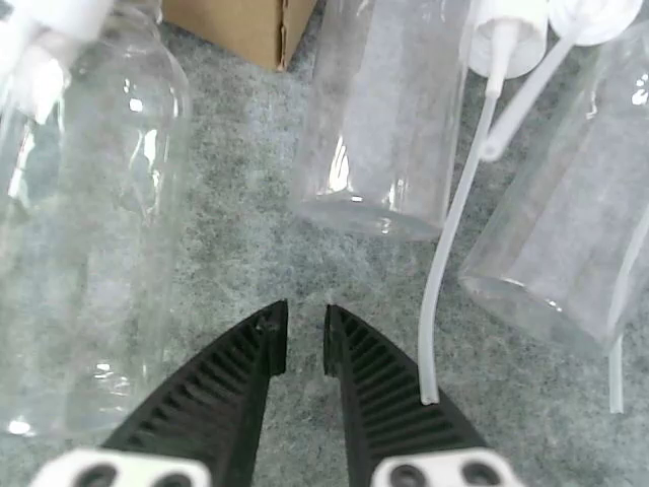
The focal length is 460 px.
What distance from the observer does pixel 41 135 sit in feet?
0.461

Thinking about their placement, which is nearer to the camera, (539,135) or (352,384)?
(352,384)

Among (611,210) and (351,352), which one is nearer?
(351,352)

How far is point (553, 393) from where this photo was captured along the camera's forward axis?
0.148m

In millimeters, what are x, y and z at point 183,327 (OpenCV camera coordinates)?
(-46, 26, 141)

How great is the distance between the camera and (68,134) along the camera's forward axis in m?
0.141

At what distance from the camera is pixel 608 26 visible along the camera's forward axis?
16.1cm

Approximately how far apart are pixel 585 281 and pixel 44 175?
173 millimetres

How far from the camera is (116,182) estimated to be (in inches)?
5.62

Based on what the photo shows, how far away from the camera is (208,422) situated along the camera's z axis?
8.6cm

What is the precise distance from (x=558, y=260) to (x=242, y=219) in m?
0.102

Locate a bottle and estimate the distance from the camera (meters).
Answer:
(91, 203), 0.141 meters

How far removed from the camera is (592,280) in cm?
14.8

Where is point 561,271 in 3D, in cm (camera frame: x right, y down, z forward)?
(7.3, 0.9, 14.7)

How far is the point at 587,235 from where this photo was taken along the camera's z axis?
0.492 feet

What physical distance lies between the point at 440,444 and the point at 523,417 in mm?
78

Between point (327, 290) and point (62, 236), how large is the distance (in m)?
0.082
